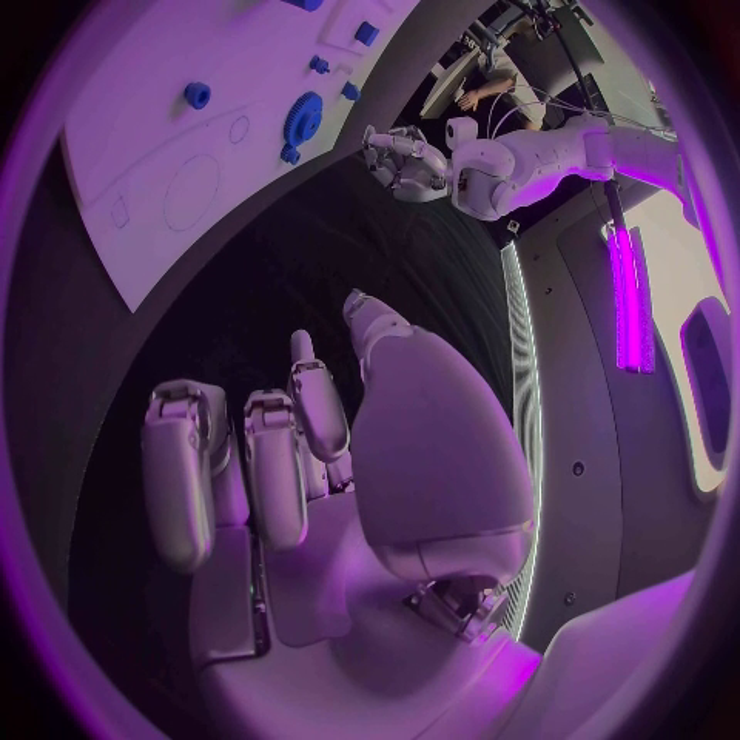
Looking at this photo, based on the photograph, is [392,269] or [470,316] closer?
[392,269]

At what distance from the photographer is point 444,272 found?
127.0cm

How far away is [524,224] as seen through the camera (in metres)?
2.254

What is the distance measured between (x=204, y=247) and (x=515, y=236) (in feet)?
12.164

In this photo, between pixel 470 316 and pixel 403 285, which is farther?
pixel 470 316

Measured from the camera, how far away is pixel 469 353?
1.217 m

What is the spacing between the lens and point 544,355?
1.372 metres

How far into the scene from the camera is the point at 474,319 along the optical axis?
137.5 centimetres

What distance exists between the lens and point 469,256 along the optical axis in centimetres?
164.2

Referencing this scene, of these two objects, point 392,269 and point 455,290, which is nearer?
point 392,269

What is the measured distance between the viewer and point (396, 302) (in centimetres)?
90.1

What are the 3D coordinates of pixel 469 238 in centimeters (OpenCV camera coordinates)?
(107.0, -106.5, 179.8)

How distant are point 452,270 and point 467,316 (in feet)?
0.952

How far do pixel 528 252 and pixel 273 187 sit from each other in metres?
3.100

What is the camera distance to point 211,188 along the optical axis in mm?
141

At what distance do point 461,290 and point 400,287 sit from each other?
69.7 cm

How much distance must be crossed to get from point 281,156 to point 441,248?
1.393 m

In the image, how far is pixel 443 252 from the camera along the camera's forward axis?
1337 mm

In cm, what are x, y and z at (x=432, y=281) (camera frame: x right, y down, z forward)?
(40.3, -41.5, 114.7)

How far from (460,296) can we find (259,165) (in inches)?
55.19

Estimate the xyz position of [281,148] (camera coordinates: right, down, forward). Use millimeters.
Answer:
(-104, -222, 194)
